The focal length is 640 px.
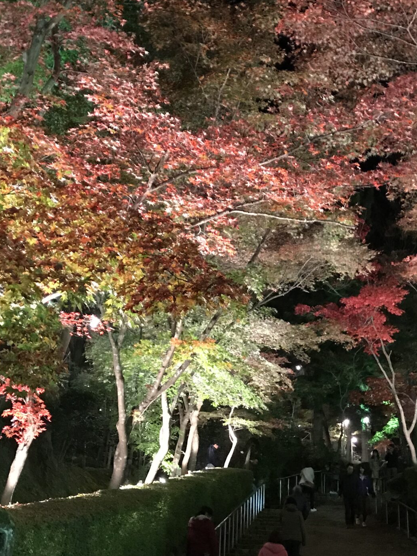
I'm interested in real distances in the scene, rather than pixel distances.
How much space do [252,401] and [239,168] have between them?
8.02 m

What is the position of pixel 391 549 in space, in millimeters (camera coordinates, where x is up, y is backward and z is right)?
(-6507, -15979, 4433)

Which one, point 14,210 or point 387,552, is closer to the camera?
point 14,210

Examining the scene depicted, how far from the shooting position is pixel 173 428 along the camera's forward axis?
21662 millimetres

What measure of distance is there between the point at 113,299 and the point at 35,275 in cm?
152

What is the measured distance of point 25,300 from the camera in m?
6.96

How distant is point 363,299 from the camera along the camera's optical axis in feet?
79.1

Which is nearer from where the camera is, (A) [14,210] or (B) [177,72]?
(A) [14,210]

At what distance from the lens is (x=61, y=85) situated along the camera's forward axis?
41.7 ft

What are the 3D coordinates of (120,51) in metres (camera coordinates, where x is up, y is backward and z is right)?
(4.82, -13.43, -1.86)

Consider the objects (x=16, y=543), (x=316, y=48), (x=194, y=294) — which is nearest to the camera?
(x=16, y=543)

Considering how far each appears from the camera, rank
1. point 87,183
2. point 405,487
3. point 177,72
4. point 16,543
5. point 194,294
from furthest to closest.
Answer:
point 405,487
point 177,72
point 87,183
point 194,294
point 16,543

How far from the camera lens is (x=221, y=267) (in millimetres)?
16140

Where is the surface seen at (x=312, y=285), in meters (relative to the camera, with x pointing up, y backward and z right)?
(-0.22, -20.92, 3.38)

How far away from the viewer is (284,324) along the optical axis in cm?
1894

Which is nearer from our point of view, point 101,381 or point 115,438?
point 101,381

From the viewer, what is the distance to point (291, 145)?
15408 mm

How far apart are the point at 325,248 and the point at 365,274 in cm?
393

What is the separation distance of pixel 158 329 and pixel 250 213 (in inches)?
267

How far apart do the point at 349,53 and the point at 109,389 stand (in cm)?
1241

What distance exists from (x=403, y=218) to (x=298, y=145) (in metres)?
10.6

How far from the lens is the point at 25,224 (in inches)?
273

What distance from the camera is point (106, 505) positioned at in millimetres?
8418
